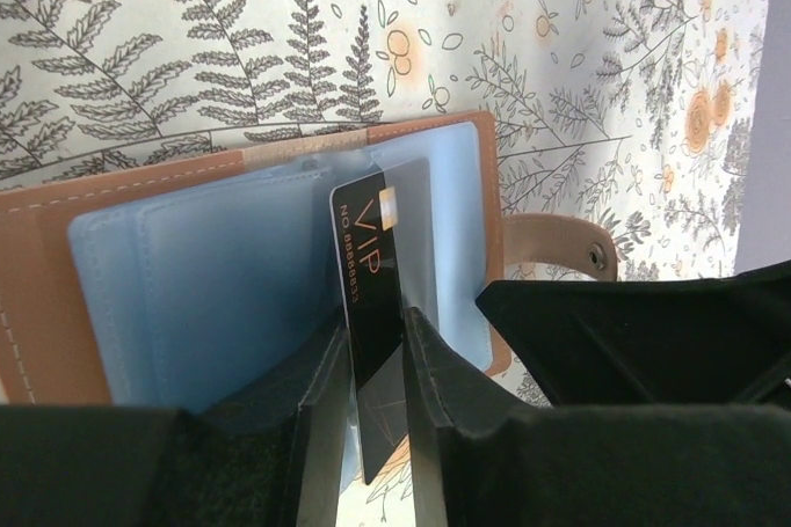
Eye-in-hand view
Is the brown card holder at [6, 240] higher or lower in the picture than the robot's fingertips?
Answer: Higher
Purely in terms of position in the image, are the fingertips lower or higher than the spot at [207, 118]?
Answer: Lower
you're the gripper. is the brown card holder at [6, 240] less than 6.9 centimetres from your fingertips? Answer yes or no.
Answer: No
